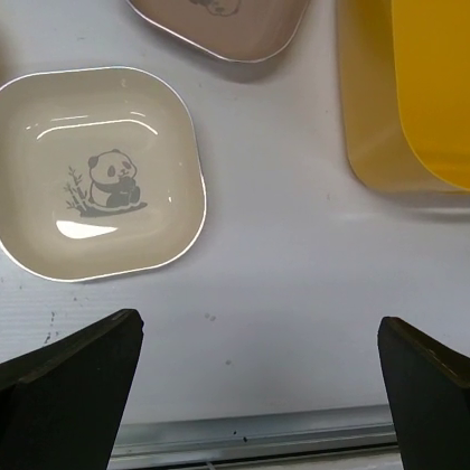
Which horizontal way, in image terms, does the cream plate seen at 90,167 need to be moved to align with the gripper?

Right.

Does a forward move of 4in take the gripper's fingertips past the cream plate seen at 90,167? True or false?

False.

